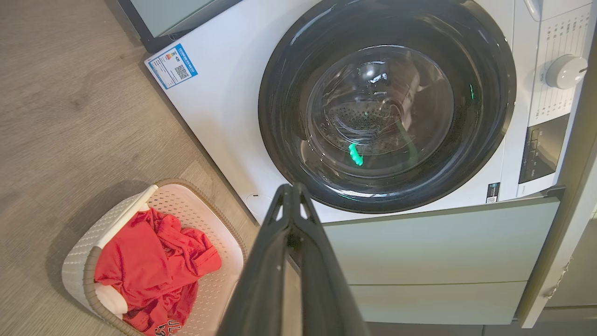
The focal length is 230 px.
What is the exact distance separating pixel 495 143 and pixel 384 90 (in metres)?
0.230

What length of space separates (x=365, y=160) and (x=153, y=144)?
50.3 cm

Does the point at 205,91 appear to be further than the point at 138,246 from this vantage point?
Yes

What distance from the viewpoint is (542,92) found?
1.227 feet

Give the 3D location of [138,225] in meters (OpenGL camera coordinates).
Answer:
(-0.291, -0.118, -0.409)

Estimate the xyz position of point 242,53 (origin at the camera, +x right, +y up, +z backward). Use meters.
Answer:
(-0.109, 0.212, -0.450)

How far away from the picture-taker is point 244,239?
75.6cm

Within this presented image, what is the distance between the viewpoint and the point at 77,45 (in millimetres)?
422

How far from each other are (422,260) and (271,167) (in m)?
0.613

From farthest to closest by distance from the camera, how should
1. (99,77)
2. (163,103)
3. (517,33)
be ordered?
1. (163,103)
2. (99,77)
3. (517,33)

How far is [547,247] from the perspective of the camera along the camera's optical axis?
61.6 cm

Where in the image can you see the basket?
(84,242)

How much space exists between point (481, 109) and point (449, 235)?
1.410 feet

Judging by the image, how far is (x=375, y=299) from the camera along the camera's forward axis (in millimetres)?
1035

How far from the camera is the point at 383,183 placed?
0.546 m

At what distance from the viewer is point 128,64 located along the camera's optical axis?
512 millimetres

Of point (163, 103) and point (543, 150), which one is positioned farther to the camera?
point (163, 103)

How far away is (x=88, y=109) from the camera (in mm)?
421
